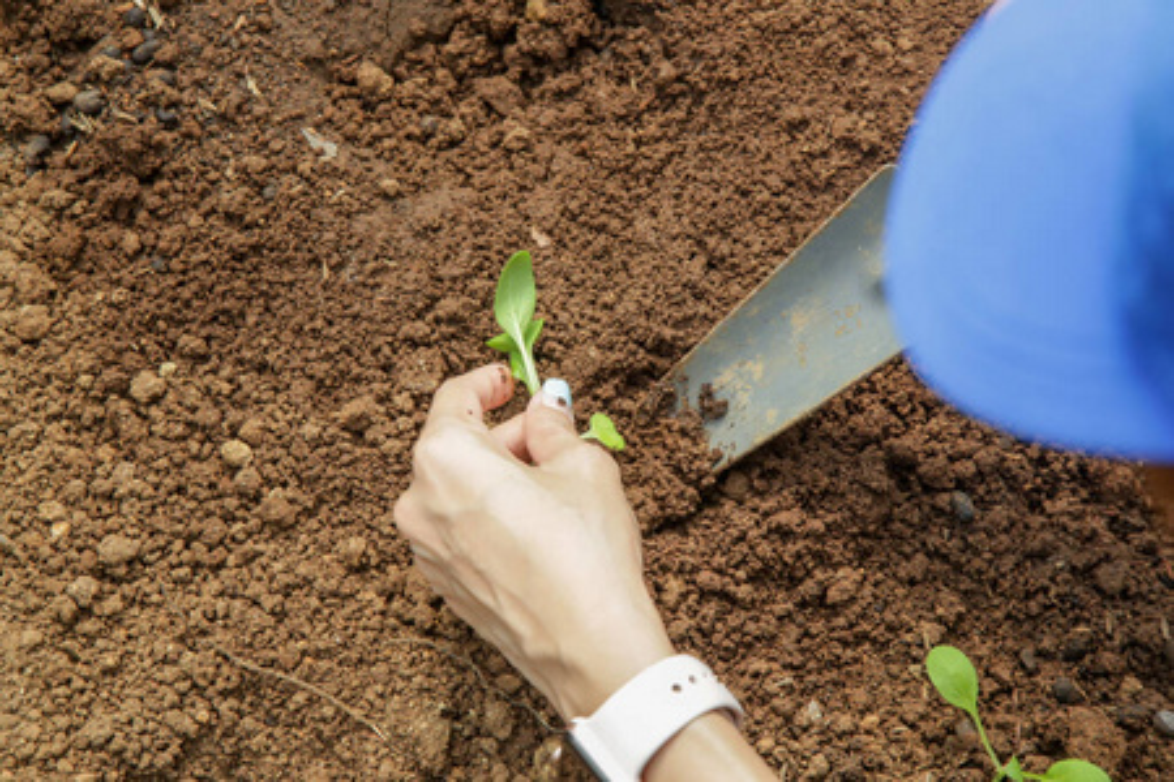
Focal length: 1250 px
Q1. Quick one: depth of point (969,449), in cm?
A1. 60.4 centimetres

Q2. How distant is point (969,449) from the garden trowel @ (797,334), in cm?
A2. 10.2 centimetres

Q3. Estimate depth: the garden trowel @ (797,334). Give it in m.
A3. 0.594 metres

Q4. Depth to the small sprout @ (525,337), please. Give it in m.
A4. 0.601 metres

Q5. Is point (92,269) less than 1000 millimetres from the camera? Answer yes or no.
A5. Yes

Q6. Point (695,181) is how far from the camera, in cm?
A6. 65.1 centimetres

